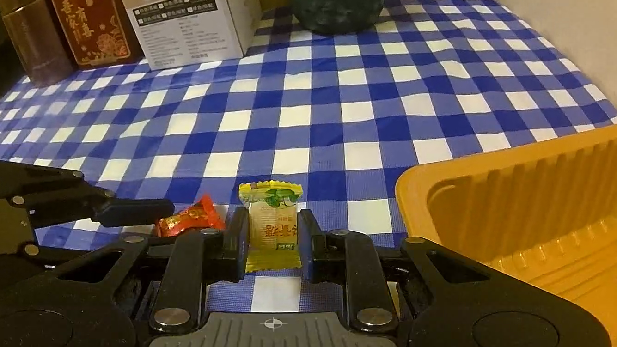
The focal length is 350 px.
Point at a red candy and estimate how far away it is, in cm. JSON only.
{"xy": [190, 220], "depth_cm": 21.3}
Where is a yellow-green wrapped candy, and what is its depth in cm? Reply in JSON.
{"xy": [272, 223], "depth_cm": 13.8}
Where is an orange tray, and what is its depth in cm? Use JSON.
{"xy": [518, 198], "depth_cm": 14.4}
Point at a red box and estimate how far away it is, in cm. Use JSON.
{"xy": [91, 17], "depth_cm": 42.2}
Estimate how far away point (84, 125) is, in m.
0.363
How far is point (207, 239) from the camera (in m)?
0.093
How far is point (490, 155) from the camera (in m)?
0.144
